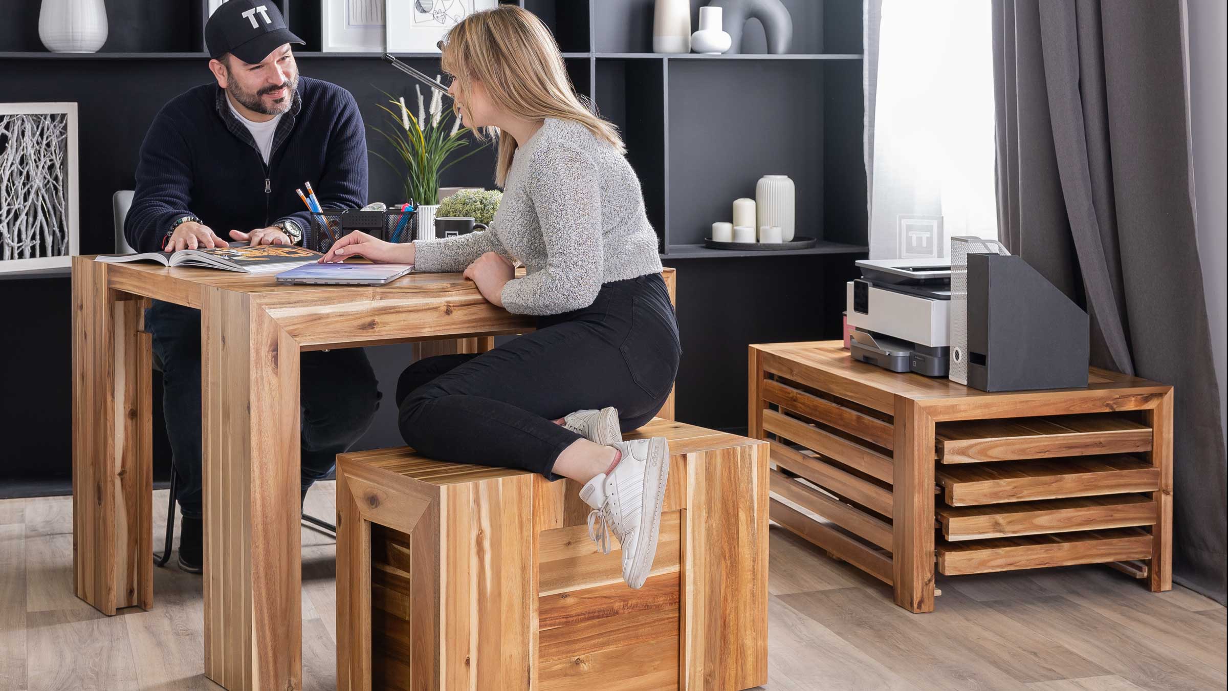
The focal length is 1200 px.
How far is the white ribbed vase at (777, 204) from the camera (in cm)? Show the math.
Endpoints: (783, 175), (783, 242)
Physical size ≈ 21.0 cm
Apparent size = 242 - 175 = 67 px
Distance from the camera = focal length × physical size / apparent size = 1200 × 21.0 / 67 = 376.1 cm
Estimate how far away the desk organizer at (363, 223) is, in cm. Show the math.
Endpoints: (309, 231), (417, 229)
Physical size ≈ 21.2 cm
Apparent size = √((417 - 309)² + (231 - 229)²) = 108 px
Distance from the camera = focal length × physical size / apparent size = 1200 × 21.2 / 108 = 235.6 cm
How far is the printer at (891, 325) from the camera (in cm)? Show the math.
Endpoints: (898, 260), (898, 372)
Physical size ≈ 24.4 cm
Apparent size = 372 - 260 = 112 px
Distance from the camera = focal length × physical size / apparent size = 1200 × 24.4 / 112 = 261.4 cm
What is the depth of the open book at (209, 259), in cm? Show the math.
Endpoints: (95, 258), (320, 258)
Physical size ≈ 39.6 cm
Apparent size = 320 - 95 = 225 px
Distance from the camera = focal length × physical size / apparent size = 1200 × 39.6 / 225 = 211.2 cm
